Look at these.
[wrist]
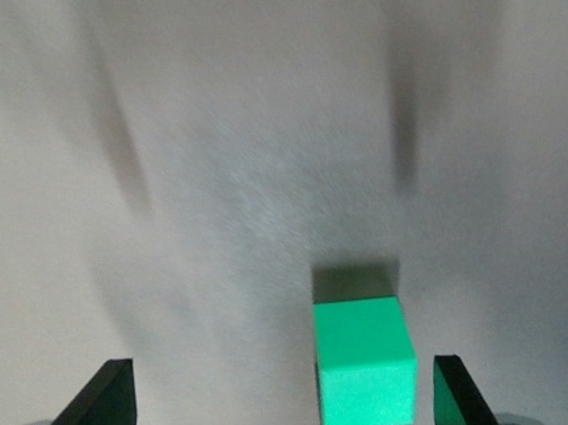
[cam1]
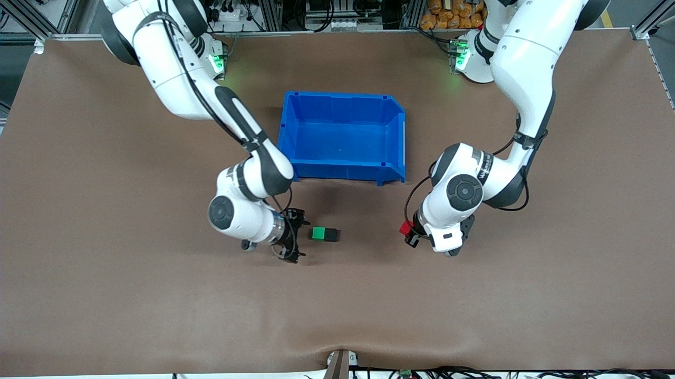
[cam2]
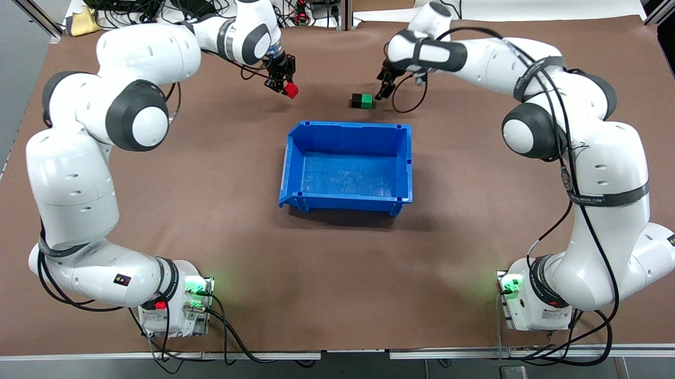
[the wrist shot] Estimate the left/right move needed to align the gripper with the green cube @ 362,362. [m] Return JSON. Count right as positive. {"right_m": 0.026}
